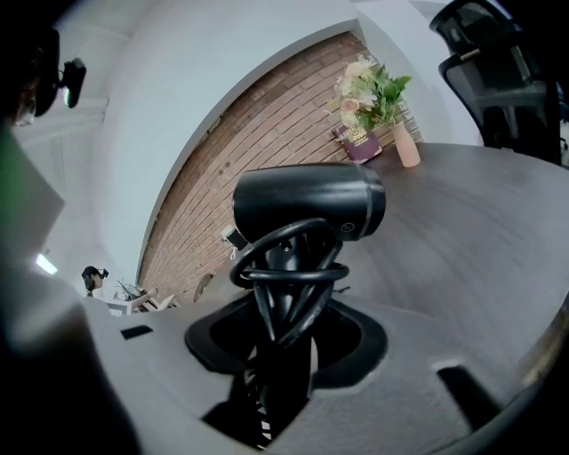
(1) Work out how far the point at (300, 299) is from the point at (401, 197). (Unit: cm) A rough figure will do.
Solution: 32 centimetres
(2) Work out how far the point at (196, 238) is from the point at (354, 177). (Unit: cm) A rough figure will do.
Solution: 131 centimetres
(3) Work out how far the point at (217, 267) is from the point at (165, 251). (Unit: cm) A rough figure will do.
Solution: 77 centimetres
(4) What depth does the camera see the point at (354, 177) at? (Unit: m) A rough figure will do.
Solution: 0.08 metres
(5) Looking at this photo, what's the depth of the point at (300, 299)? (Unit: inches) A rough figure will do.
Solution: 3 inches
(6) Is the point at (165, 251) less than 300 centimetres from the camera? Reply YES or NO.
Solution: YES
